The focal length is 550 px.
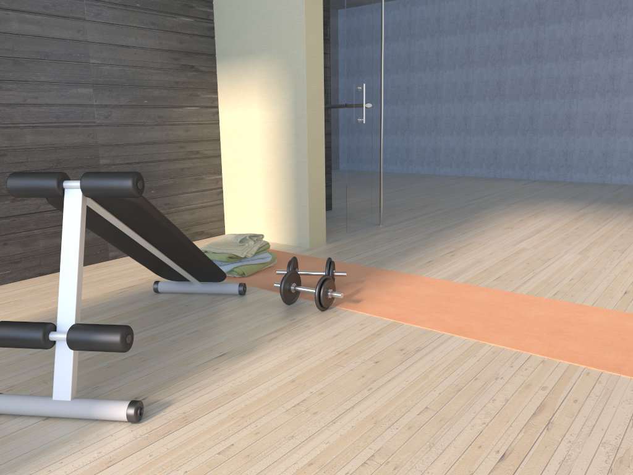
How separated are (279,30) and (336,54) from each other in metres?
1.07

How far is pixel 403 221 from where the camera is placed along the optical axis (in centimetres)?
489

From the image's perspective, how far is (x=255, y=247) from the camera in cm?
329

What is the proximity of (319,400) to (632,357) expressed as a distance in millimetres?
1213

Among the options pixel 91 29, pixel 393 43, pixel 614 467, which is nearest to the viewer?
pixel 614 467

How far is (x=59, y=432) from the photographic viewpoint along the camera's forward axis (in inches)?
64.3

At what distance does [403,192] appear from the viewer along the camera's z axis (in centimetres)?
686

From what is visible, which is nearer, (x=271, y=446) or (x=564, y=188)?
(x=271, y=446)

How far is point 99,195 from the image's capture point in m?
1.72

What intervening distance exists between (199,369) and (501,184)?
20.9ft

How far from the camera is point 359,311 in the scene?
2614 millimetres

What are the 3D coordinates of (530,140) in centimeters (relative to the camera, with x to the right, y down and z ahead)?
(309, -140, 792)

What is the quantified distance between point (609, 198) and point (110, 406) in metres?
5.88

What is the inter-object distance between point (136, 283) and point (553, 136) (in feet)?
21.5

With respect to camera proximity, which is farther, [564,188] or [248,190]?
[564,188]

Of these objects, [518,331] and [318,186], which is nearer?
[518,331]

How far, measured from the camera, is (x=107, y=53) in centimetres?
349

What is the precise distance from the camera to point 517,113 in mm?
7971

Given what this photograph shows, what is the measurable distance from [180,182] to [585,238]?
3046 mm

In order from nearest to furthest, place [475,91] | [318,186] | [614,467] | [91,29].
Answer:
1. [614,467]
2. [91,29]
3. [318,186]
4. [475,91]

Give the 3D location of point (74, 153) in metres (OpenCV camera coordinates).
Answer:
(-1.50, -0.52, 3.40)

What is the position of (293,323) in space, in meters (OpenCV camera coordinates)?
(-0.10, 0.39, 2.48)

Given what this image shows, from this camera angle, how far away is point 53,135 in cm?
328
